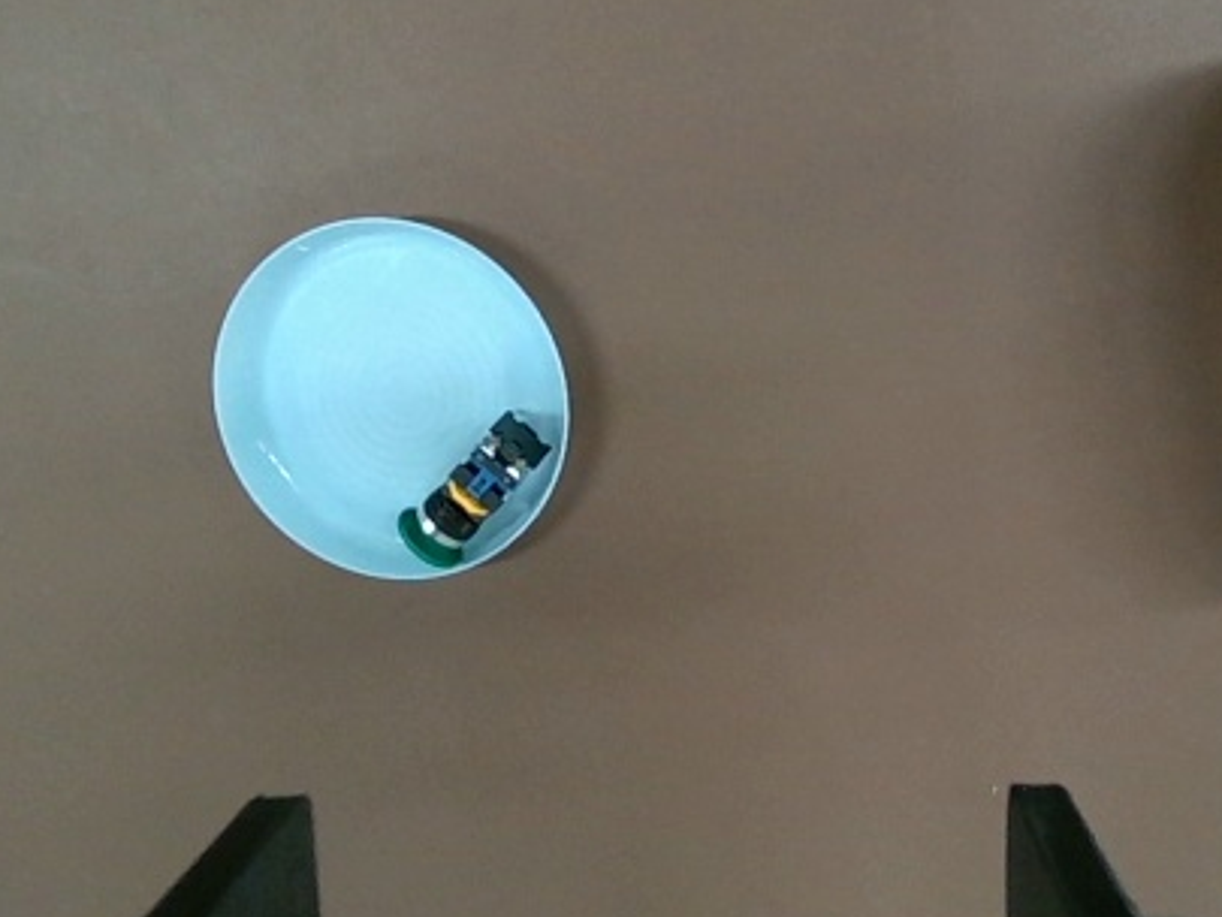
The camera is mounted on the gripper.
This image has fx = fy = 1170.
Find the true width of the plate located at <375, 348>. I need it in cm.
approx. 19 cm

